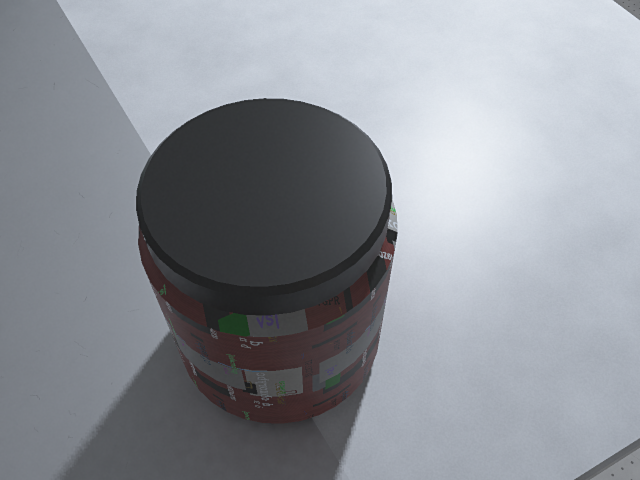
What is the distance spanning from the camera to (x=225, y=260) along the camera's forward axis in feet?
0.592

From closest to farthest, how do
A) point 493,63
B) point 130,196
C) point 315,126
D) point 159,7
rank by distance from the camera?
point 315,126, point 130,196, point 493,63, point 159,7

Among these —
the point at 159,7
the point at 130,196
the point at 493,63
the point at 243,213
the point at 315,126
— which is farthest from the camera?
the point at 159,7

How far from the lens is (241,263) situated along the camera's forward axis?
18.0 cm

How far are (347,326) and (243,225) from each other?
47 mm

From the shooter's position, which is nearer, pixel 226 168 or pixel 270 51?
pixel 226 168

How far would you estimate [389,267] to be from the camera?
207 mm

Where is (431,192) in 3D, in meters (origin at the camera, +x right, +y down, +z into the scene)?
(0.058, -0.024, 0.327)

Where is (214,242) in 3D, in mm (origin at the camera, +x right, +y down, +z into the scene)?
(-31, 1, 184)

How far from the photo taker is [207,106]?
363mm

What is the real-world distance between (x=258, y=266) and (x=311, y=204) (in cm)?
2.7

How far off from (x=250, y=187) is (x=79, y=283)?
138 millimetres

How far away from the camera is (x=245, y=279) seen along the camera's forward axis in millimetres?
177

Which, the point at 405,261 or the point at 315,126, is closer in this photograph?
the point at 315,126

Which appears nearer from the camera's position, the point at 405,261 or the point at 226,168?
the point at 226,168

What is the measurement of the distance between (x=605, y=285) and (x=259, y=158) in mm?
184

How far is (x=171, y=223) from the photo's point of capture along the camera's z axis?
0.617ft

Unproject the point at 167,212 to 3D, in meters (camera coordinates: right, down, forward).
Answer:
(-0.046, -0.008, 0.190)

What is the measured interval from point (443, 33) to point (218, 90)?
14.8cm

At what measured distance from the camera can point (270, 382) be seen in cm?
21.7

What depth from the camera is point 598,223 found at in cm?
31.5

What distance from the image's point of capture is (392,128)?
35.3cm

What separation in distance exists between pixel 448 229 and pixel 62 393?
0.191 meters
